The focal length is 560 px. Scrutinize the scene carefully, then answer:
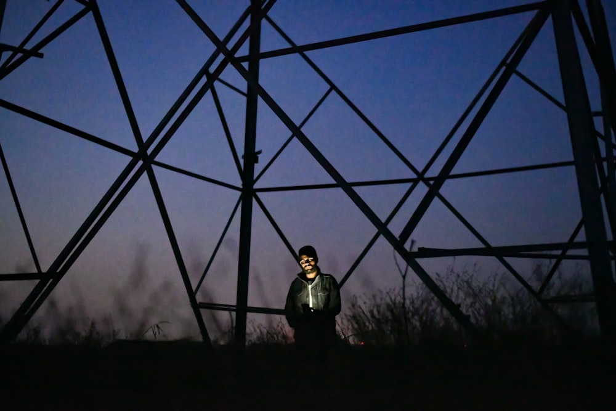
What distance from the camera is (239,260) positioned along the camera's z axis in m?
9.69

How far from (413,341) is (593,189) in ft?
8.02

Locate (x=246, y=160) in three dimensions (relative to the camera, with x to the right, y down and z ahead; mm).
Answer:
(-1092, -801, 9930)

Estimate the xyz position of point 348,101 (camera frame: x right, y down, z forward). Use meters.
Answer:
(0.65, -1.65, 8.88)

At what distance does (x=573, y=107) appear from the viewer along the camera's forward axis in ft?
17.4

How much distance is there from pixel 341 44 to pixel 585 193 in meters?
3.14

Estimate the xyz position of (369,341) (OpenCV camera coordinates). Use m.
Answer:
(0.45, 0.99, 4.04)

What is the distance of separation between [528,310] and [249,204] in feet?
21.3

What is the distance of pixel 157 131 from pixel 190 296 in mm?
2785

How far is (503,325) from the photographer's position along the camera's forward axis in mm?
3756

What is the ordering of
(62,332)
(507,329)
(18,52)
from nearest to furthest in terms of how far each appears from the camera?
(507,329) → (62,332) → (18,52)

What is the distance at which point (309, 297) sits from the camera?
631 cm

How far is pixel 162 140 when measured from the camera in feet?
23.3

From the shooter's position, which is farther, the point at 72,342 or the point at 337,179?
the point at 337,179

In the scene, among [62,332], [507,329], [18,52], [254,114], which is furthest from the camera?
[254,114]

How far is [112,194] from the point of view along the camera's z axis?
22.1 ft

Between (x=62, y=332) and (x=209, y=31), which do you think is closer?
(x=62, y=332)

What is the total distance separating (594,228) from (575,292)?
0.72 meters

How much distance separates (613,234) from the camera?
6.80 meters

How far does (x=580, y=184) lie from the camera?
511 cm

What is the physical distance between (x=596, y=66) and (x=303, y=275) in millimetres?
4260

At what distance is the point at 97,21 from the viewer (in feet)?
24.5

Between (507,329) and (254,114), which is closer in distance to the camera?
(507,329)
